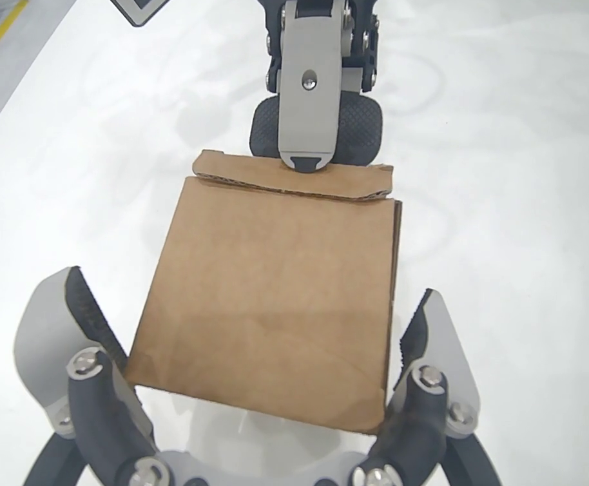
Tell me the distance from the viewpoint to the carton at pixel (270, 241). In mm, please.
about 109 millimeters
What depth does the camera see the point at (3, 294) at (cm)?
about 18.4 centimeters
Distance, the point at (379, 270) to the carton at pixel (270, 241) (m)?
about 0.038 meters
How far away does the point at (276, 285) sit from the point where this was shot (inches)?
about 4.0 inches
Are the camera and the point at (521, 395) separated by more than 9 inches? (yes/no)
no
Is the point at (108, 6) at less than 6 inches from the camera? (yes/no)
no
